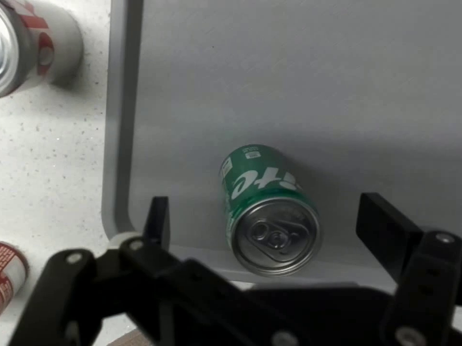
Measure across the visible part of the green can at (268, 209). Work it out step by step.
True size ≈ 5.0 cm
Endpoints: (226, 214), (312, 205)
Size in the image = √((312 - 226)² + (214 - 205)²) = 86 px
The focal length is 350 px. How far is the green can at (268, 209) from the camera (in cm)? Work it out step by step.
Depth = focal length · true size / size in the image = 350 · 5.0 / 86 = 20.3 cm
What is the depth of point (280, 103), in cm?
28.1
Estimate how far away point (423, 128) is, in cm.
28.8
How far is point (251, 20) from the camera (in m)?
0.261
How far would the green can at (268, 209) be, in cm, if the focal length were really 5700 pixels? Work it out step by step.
Depth = focal length · true size / size in the image = 5700 · 5.0 / 86 = 331.4 cm
